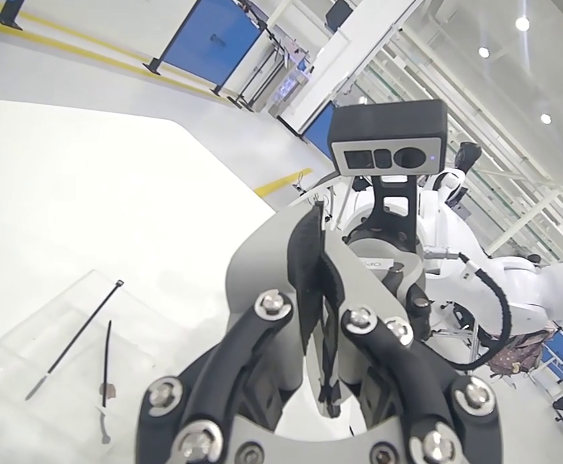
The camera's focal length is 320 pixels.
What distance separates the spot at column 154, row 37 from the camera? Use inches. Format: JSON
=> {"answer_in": 111.6}
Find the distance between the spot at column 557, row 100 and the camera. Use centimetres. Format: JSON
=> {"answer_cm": 415.3}
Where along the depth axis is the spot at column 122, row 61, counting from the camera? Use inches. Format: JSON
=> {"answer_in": 107.9}
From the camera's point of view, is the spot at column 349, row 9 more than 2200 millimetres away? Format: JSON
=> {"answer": true}
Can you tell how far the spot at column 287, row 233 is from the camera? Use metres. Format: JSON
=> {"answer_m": 0.112}
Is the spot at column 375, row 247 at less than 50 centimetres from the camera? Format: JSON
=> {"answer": true}
